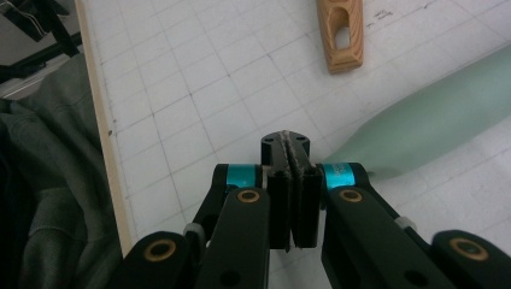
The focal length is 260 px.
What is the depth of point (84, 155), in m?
0.246
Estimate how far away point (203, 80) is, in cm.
14.6
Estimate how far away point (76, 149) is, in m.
0.248
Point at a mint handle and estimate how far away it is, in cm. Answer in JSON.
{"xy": [440, 127], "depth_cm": 9.5}
